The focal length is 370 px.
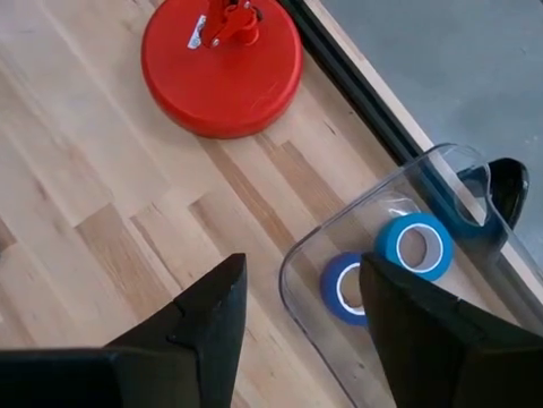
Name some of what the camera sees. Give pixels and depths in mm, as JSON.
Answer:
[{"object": "dark blue roll", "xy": [346, 285], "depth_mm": 328}, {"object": "light blue roll", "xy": [414, 243], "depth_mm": 333}]

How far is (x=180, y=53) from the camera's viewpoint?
0.324 m

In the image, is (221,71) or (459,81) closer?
(221,71)

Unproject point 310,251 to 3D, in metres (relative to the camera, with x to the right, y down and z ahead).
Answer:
(0.036, 0.043, 0.338)

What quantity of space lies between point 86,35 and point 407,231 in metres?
0.354

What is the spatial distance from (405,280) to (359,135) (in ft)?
0.947

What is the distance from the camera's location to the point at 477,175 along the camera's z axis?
0.340m

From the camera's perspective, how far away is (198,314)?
0.068m

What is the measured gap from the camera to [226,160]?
13.47 inches

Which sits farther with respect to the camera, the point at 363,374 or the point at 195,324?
the point at 363,374

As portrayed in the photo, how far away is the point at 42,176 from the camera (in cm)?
32.6

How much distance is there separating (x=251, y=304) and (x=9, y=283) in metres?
0.209

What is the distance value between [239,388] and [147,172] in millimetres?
208

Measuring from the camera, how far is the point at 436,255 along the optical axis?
32.0cm

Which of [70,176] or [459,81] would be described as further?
[459,81]

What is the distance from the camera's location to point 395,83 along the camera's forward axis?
129.0 cm

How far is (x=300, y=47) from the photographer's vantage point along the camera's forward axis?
0.336 m

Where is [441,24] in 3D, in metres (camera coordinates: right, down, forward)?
(0.630, -0.664, 1.340)
